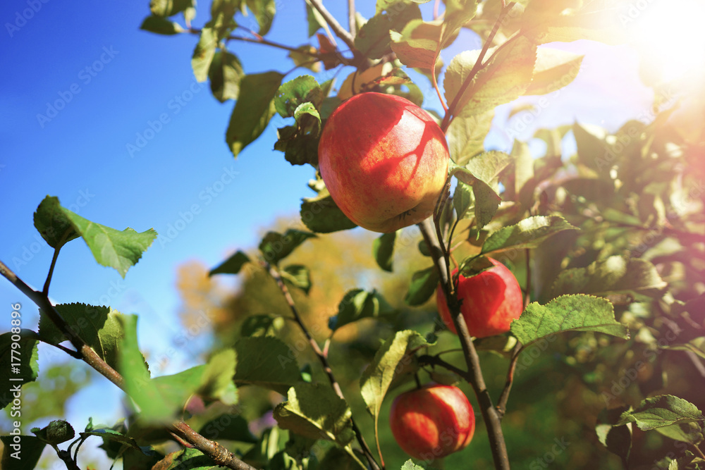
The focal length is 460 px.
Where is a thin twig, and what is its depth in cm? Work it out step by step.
Location: (509, 380)
Opposite edges: (499, 418), (519, 341)
Apparent span = sqrt((519 - 499)^2 + (418 - 341)^2) = 80 px
Real span: about 5.5 cm
Distance = focal length * real span / apparent span = 460 * 5.5 / 80 = 31.6 cm
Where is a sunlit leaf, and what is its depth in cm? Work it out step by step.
Location: (567, 318)
Opposite edges: (512, 323), (613, 314)
Apparent span = sqrt((613 - 512)^2 + (323 - 314)^2) = 101 px
Real span: about 6.1 cm
Distance = focal length * real span / apparent span = 460 * 6.1 / 101 = 27.8 cm
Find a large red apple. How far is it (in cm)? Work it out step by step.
Location: (383, 161)
Opposite edges: (354, 96), (409, 224)
Apparent span = sqrt((409 - 354)^2 + (224 - 96)^2) = 139 px
Real span: about 8.6 cm
Distance = focal length * real span / apparent span = 460 * 8.6 / 139 = 28.5 cm
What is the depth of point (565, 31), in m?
0.260
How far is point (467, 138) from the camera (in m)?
0.354
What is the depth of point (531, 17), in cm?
25.7
